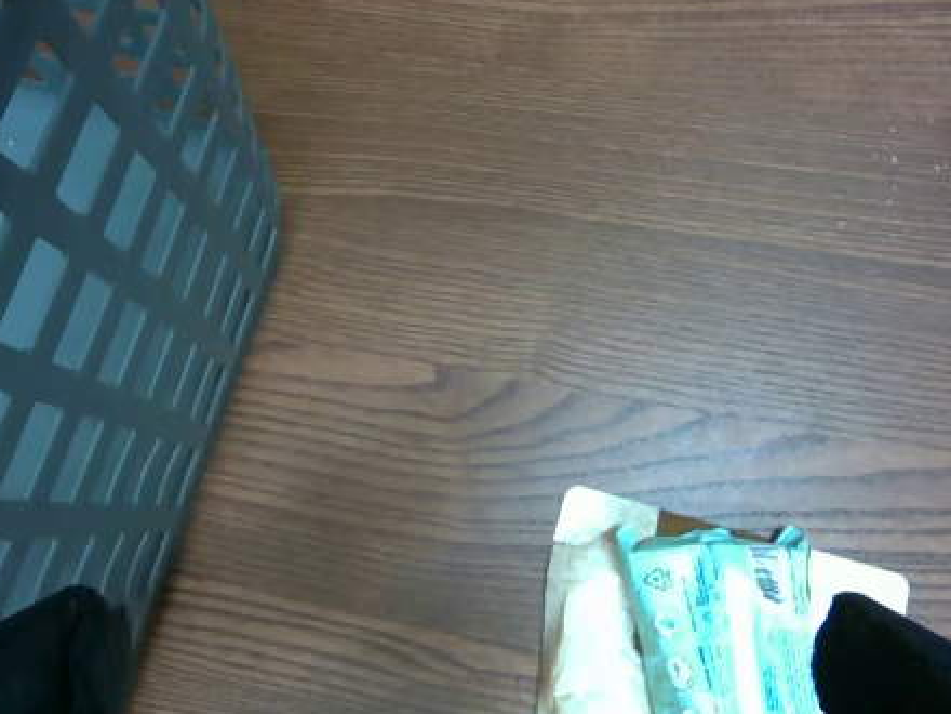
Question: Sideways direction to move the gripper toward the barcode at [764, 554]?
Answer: Right

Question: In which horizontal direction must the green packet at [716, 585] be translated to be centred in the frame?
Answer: Left

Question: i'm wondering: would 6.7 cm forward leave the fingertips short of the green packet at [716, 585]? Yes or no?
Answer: Yes

